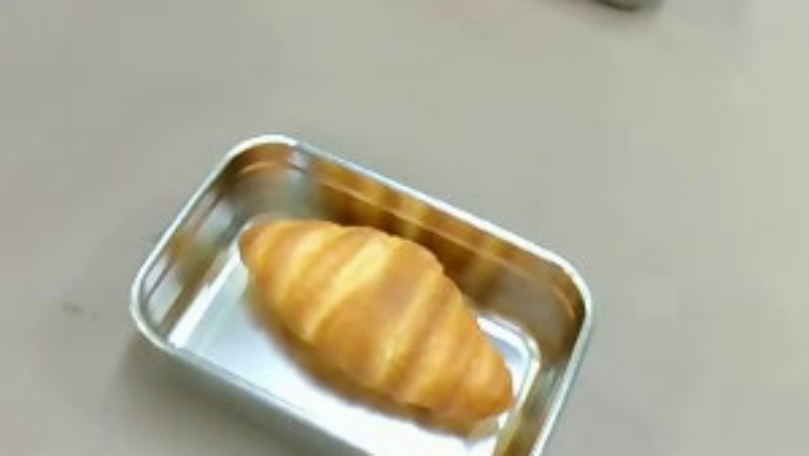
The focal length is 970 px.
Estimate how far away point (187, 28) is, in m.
0.56
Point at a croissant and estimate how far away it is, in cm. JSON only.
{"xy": [360, 295], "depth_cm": 43.6}
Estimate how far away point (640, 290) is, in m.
0.51
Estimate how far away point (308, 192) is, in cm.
48.3
